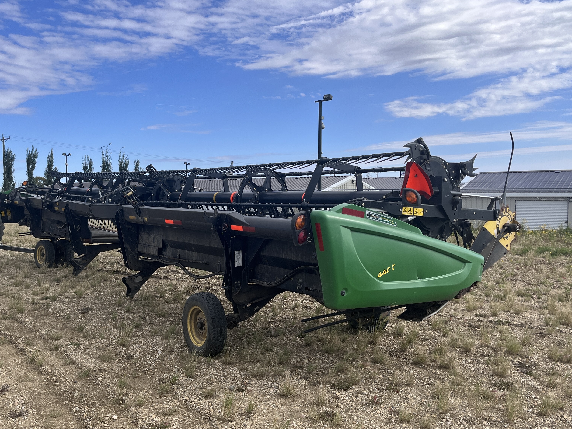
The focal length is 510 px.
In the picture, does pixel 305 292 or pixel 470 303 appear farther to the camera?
pixel 470 303

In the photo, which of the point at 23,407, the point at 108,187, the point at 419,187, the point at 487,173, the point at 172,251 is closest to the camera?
the point at 23,407

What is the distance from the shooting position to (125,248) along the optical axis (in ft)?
22.5

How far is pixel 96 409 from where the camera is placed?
3.85m

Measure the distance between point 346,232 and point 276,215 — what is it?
6.86ft

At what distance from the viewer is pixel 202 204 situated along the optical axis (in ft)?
22.2

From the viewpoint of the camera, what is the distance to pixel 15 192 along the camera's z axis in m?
10.5

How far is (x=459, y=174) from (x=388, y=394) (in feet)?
7.64

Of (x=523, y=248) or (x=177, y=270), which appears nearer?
(x=177, y=270)

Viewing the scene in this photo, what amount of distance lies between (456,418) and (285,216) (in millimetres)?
2581

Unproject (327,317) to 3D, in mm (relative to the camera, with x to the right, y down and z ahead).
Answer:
(531, 1325, 6602)

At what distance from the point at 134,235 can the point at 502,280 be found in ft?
21.9

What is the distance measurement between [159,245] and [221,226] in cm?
182

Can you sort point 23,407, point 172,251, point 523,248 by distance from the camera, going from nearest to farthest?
point 23,407 → point 172,251 → point 523,248

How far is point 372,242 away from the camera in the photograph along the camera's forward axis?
3835 millimetres

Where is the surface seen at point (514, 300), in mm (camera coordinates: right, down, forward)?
(3437, 1298, 7901)

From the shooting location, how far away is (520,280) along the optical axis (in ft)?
32.1

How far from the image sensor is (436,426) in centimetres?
372

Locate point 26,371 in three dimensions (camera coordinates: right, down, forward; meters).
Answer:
(-2.38, 1.44, 4.53)

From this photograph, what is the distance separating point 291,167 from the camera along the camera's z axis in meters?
6.66

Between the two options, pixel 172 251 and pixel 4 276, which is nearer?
pixel 172 251

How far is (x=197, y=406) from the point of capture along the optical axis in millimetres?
3920

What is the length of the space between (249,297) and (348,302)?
4.98ft
